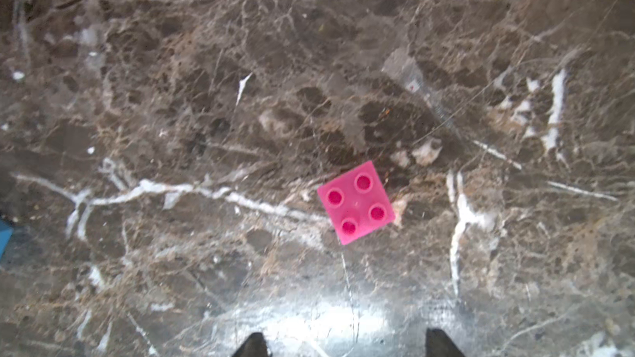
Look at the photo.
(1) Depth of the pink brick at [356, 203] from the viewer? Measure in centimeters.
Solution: 13.5 centimeters
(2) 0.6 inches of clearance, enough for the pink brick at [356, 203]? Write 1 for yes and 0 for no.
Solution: 0
